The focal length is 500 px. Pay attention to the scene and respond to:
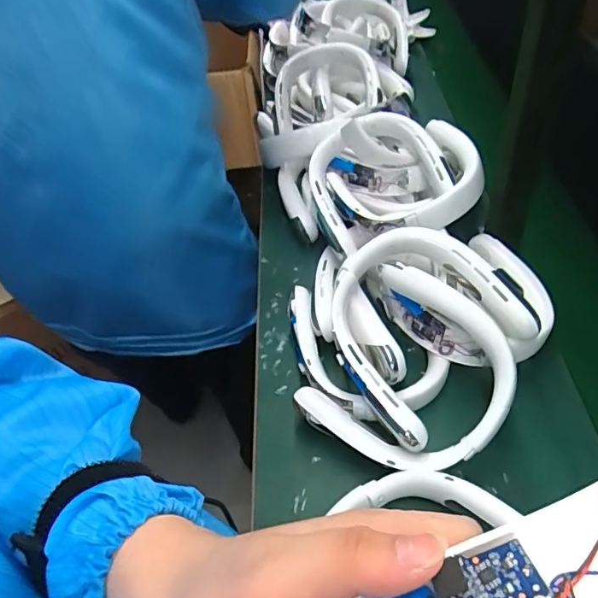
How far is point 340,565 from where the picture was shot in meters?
0.147

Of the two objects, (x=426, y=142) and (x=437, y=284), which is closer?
(x=437, y=284)

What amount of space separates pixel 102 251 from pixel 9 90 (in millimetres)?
202

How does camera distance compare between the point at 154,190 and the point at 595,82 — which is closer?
the point at 154,190

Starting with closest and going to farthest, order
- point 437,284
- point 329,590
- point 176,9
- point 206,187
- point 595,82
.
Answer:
point 329,590
point 437,284
point 176,9
point 206,187
point 595,82

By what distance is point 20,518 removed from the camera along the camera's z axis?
0.768 ft

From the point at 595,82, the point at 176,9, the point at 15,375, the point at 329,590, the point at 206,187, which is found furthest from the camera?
the point at 595,82

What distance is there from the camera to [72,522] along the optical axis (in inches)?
8.03

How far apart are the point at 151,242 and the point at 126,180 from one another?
0.089 meters

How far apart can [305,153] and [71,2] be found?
1.213 ft

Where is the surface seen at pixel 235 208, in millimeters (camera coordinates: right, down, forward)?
(-94, -140, 782)

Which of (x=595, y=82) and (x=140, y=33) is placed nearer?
(x=140, y=33)

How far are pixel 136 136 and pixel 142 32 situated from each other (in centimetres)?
11.0

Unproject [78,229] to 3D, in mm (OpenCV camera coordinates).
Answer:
(-271, -87, 654)

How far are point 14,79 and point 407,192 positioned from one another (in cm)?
50.9

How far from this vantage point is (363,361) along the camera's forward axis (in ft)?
1.709

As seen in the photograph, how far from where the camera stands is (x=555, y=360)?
1.928 ft

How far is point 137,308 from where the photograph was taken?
737mm

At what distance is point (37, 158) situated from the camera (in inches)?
23.78

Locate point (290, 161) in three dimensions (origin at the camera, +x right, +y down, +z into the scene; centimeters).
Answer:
(-1.0, -22.6, 83.0)

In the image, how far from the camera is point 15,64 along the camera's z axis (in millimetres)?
543

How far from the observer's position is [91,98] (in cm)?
56.7

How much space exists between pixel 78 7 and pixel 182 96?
14.0 centimetres
